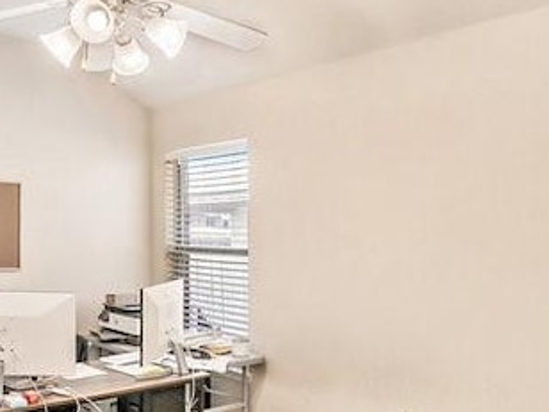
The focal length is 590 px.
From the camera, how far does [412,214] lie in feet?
9.46

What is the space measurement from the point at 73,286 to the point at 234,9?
6.88 ft

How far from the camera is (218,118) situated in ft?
12.7

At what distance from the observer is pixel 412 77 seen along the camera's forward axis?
2.91 m

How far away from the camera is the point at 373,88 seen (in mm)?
3060

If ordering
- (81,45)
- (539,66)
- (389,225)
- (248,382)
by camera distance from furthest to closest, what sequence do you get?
1. (248,382)
2. (389,225)
3. (539,66)
4. (81,45)

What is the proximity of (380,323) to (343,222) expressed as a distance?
55cm

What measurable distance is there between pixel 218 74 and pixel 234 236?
103cm

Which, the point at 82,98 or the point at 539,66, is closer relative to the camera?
the point at 539,66

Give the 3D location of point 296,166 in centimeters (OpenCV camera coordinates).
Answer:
(11, -22, 339)

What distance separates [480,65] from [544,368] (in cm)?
126

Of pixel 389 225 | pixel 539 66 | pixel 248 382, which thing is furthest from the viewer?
pixel 248 382

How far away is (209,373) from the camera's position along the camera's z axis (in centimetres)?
302

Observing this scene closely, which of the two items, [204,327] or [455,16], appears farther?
[204,327]

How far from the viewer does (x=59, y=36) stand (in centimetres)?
196

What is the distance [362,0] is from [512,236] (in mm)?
1203

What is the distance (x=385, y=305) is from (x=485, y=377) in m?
0.54

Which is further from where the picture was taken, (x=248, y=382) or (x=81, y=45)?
(x=248, y=382)

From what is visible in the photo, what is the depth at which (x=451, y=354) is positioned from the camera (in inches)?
107

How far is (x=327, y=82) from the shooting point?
3.26 meters

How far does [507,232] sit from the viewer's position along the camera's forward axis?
8.49 feet

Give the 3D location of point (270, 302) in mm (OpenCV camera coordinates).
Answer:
(-37, 567, 3498)

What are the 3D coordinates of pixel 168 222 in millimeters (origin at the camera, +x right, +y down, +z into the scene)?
(-785, 118, 4276)
